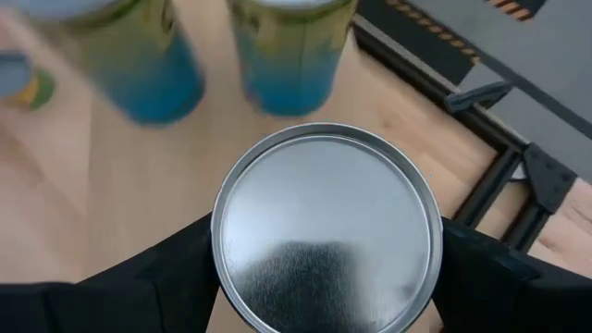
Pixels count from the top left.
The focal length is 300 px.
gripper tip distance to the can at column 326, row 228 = 0.6 inches.
